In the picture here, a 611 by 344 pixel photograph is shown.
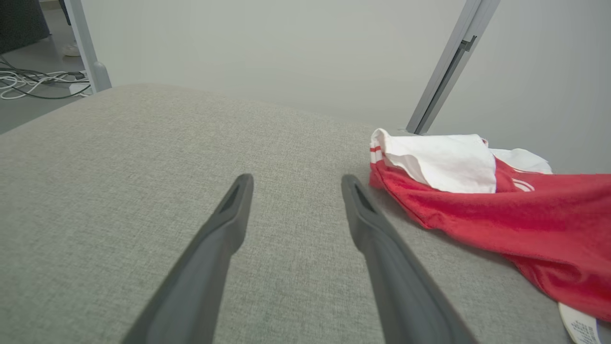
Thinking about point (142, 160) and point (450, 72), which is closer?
point (142, 160)

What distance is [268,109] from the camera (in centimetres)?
36.0

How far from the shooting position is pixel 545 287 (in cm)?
16.8

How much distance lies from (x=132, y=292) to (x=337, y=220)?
5.81 inches

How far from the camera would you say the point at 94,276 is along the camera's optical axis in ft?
0.46

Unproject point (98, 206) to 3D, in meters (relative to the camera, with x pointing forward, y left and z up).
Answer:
(0.176, 0.160, -0.032)

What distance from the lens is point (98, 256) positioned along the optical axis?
14.8 centimetres

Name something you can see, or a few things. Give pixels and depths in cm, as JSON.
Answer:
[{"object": "garment", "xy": [501, 210], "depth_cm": 18.4}]

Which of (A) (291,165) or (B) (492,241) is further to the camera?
(A) (291,165)

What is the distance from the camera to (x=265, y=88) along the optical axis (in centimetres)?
67.2

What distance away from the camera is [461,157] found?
0.22 metres

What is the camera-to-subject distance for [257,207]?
7.68 inches

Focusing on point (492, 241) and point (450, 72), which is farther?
point (450, 72)

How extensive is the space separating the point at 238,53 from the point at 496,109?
0.70m

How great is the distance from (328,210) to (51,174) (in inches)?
9.71

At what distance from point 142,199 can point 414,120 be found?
656 mm

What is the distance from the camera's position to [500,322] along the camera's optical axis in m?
0.15

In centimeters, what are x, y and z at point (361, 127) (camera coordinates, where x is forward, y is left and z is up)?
(36.2, -8.8, 5.7)
